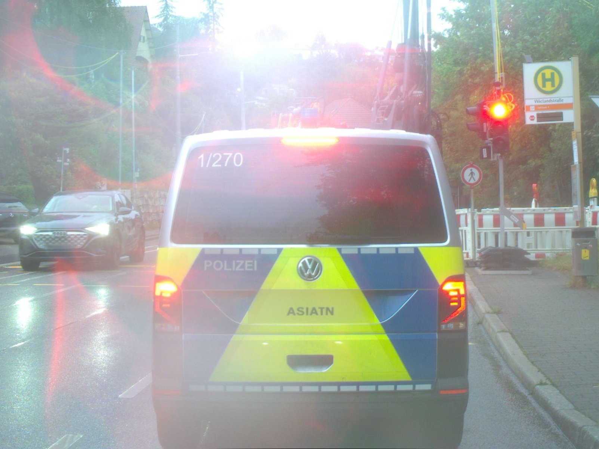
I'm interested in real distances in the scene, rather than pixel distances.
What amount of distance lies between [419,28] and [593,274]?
4038cm

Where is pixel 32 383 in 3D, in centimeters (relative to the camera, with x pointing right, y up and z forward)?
(-222, -132, 1073)

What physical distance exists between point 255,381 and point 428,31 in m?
52.1

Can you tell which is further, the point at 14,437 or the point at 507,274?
the point at 507,274

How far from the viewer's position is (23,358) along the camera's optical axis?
40.4 feet

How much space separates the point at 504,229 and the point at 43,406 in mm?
15724

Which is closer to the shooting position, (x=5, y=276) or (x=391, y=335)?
(x=391, y=335)

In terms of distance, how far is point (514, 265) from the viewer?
22171mm

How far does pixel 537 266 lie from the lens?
72.5 feet

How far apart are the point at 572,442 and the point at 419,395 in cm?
165

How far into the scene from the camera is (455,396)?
696 cm

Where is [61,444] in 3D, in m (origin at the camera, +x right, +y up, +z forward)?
(-1.49, -1.37, 8.06)

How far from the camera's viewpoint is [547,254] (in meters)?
23.9

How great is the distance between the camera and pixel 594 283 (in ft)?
62.1

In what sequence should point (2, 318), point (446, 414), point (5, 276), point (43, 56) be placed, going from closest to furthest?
point (446, 414) → point (2, 318) → point (5, 276) → point (43, 56)

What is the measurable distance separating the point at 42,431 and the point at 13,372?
9.73 feet

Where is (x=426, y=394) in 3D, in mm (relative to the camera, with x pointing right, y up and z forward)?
(698, -928, 7019)

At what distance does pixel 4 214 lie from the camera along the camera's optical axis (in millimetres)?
36526

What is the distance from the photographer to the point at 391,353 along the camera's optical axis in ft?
22.9

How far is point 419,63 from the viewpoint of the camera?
187 ft

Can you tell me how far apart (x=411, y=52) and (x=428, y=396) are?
5151cm

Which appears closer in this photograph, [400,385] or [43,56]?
[400,385]

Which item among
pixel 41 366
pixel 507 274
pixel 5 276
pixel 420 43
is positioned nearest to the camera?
pixel 41 366
